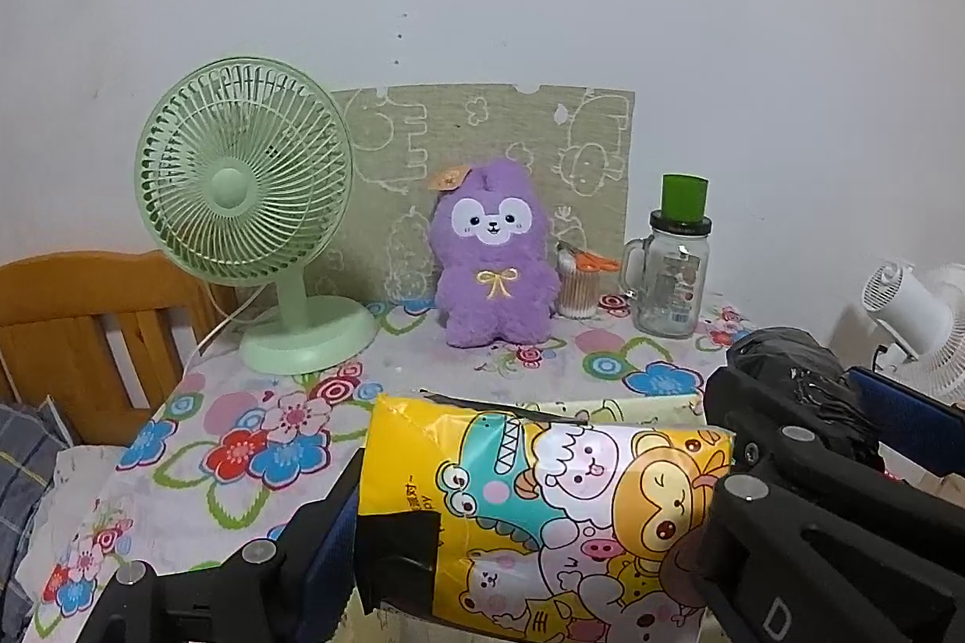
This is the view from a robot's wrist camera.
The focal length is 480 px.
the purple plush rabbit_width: 0.128 m
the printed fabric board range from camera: 0.577 m
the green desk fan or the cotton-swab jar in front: the green desk fan
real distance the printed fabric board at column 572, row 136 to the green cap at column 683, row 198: 0.175 m
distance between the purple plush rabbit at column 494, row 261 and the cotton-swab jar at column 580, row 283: 0.119 m
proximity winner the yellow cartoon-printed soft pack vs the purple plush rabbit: the yellow cartoon-printed soft pack
